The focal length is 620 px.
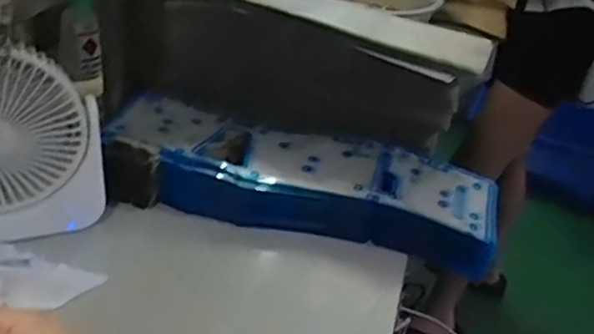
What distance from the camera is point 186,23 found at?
780 millimetres

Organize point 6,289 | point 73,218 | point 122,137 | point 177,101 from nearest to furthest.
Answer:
point 6,289 → point 73,218 → point 122,137 → point 177,101

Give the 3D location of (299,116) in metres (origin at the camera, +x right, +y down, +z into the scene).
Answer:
(0.003, -0.067, 0.817)

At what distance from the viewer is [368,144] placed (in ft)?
2.437

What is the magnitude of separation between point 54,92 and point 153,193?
0.567ft

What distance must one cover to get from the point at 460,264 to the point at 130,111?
1.410 feet

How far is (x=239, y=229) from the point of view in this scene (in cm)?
68.5

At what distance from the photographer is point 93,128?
1.959ft

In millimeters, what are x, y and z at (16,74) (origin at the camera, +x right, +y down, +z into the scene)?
(-246, -81, 542)

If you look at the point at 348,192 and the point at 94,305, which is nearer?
the point at 94,305

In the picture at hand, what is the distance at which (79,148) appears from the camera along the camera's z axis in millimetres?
601

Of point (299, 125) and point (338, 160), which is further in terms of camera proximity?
point (299, 125)

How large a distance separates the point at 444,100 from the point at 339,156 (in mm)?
137

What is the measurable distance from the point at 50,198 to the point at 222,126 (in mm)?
212

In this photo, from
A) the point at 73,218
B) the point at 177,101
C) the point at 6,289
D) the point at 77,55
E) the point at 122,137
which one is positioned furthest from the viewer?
the point at 77,55

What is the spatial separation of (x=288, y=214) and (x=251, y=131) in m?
0.124

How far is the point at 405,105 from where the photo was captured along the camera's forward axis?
739 mm

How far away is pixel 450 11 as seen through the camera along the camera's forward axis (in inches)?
71.27

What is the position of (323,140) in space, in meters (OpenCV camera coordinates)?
(0.031, -0.031, 0.741)

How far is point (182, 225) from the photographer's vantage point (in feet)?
2.250

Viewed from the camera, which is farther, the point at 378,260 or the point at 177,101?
the point at 177,101

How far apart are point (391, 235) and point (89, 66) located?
549mm

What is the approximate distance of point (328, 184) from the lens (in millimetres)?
699
